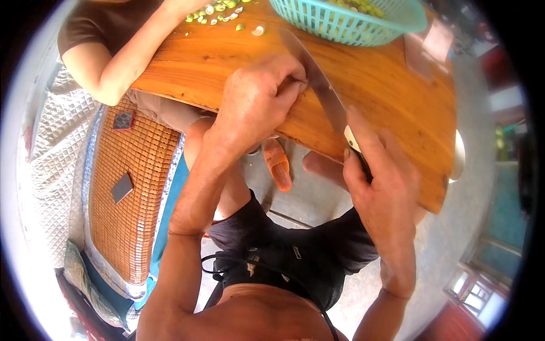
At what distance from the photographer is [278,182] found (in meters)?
0.85

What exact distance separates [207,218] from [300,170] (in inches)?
25.54

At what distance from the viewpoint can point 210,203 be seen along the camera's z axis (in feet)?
0.85

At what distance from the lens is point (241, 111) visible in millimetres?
162

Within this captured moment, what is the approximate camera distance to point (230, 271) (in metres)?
0.40

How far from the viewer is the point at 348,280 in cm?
86.1

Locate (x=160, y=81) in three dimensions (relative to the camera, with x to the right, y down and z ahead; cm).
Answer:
(-19.5, -17.5, 24.4)

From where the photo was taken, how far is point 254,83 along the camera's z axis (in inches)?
5.74

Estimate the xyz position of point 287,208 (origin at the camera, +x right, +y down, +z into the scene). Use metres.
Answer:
(0.110, 0.167, 0.883)

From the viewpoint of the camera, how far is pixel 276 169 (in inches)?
33.44

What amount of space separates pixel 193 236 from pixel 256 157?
641 mm

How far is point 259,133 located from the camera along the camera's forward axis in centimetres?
18.2

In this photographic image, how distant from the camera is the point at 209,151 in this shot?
194mm

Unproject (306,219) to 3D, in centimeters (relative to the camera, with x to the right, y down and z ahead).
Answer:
(20.8, 22.3, 86.3)
